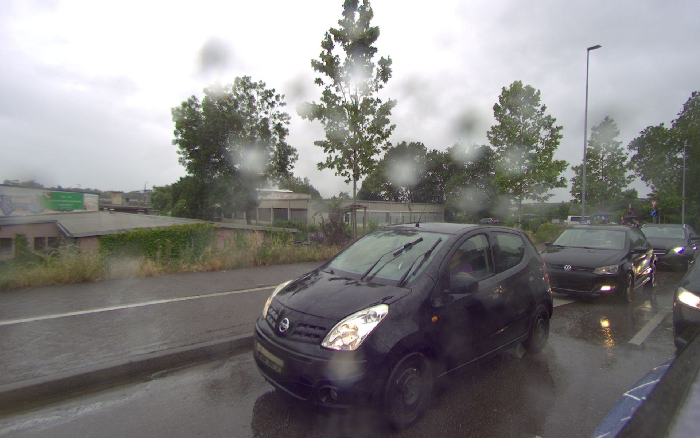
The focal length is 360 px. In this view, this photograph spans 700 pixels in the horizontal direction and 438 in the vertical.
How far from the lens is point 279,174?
41.8 metres

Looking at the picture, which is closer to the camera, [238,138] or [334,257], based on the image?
[334,257]

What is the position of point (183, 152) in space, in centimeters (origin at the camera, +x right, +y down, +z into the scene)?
(-1515, -557, 3379)

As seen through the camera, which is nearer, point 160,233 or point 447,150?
point 160,233

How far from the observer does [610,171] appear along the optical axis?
88.3ft

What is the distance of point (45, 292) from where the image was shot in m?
5.71

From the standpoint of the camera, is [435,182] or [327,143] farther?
[435,182]

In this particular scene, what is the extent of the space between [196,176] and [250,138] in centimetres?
792

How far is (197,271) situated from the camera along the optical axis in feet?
25.7

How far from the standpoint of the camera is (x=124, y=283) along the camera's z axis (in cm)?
637

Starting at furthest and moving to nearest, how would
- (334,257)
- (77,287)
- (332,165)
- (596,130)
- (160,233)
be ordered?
(596,130) > (160,233) > (332,165) > (77,287) > (334,257)

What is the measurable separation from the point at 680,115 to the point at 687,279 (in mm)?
63962

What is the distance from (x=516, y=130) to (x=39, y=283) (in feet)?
66.1

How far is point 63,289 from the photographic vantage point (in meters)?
5.89

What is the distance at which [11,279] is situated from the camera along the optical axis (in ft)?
19.2

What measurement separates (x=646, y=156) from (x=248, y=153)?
54308 millimetres

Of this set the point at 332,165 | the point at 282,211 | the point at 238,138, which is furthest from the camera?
the point at 282,211

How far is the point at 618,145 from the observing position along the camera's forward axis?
89.1ft

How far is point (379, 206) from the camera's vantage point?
55.3m

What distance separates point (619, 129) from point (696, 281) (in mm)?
29535

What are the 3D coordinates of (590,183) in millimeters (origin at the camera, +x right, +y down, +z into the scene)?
(18826, -2323, 27748)

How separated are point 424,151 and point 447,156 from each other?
706cm

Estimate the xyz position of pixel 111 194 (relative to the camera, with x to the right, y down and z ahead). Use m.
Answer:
(-37.94, -3.13, 58.64)
